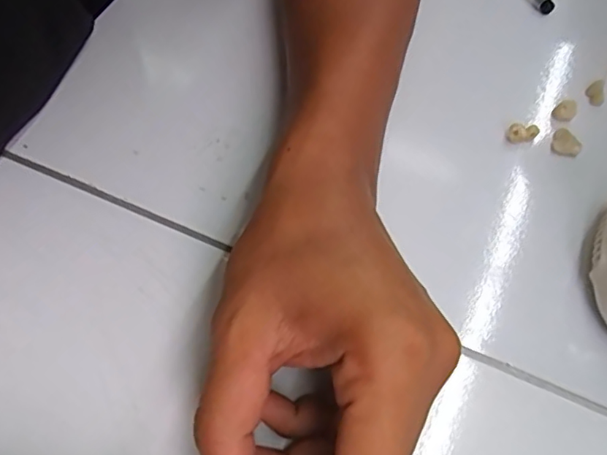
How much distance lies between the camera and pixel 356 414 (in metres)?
0.168

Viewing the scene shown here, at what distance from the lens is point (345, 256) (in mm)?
194

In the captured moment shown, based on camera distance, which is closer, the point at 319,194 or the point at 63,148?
the point at 319,194

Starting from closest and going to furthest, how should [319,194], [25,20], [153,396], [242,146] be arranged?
[319,194] < [153,396] < [242,146] < [25,20]

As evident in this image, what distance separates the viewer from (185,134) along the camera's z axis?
31.2cm

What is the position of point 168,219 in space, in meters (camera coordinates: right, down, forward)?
(-0.070, -0.004, 0.283)

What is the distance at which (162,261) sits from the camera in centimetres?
27.1

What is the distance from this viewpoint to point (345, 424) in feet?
0.557

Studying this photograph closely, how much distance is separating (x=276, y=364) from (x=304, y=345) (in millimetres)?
14

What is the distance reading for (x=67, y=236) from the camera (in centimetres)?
27.9

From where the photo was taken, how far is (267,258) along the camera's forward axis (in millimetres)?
202

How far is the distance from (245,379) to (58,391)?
10.0 centimetres

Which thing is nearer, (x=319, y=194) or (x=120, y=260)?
(x=319, y=194)

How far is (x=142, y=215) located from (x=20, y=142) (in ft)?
0.285

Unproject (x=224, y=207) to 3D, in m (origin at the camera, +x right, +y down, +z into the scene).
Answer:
(-0.042, -0.010, 0.286)

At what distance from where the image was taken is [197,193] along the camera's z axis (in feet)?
0.955

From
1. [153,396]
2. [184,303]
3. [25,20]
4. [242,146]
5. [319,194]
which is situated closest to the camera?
[319,194]

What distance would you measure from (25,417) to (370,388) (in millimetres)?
158

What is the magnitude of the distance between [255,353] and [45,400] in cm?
10.9

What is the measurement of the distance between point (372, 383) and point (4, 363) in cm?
17.6

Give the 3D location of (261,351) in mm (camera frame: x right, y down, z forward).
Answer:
(-15, 44, 192)

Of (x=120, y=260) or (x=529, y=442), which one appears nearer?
(x=529, y=442)

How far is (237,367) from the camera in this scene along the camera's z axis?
7.55 inches
